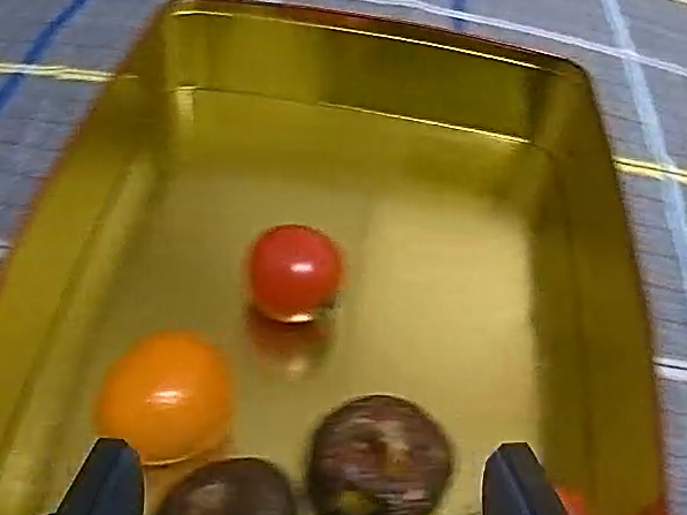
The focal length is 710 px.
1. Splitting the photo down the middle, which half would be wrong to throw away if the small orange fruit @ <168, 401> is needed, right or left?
Left
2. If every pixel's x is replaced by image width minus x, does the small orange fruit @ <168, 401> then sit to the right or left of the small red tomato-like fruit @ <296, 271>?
Right
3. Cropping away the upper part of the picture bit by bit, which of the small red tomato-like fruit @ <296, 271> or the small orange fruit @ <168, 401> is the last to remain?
The small orange fruit
